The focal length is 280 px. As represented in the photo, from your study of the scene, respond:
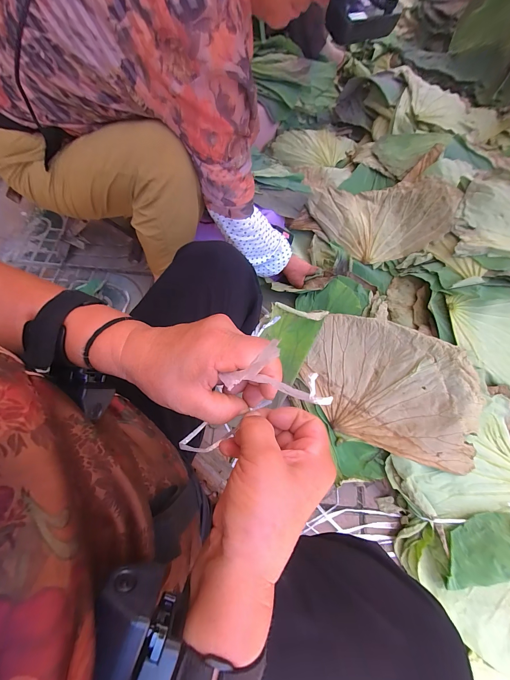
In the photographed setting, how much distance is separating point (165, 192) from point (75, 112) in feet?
0.605

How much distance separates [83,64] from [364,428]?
82.0 centimetres

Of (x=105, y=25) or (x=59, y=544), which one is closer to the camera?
(x=59, y=544)

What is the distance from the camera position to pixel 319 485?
175mm

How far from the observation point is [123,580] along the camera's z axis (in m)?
0.147

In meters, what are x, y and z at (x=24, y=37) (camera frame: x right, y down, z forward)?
(-0.324, -0.424, 0.387)

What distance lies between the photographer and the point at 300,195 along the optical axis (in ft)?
2.535

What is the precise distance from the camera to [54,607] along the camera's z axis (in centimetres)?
10.6

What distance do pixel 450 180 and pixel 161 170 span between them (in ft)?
2.588

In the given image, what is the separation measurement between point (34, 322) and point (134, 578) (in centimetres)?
18.7

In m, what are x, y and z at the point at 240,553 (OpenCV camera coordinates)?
(-0.008, 0.118, 0.153)

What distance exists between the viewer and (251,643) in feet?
0.472

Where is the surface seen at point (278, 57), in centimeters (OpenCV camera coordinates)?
(8.3, -99.4, 97.2)

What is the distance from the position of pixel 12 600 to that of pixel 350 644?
29.9 centimetres

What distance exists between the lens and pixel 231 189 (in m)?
0.511

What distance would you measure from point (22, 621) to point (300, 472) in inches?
5.38

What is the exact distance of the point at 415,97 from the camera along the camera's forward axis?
3.255ft

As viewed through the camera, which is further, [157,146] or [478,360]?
[478,360]

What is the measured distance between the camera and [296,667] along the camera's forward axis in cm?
24.8

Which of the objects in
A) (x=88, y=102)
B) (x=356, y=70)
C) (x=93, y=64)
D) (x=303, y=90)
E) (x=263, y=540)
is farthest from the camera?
(x=356, y=70)

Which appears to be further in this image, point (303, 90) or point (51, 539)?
point (303, 90)

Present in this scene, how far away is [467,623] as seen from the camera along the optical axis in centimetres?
51.6

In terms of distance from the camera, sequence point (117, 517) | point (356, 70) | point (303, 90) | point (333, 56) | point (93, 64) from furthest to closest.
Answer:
point (333, 56) > point (356, 70) > point (303, 90) > point (93, 64) > point (117, 517)
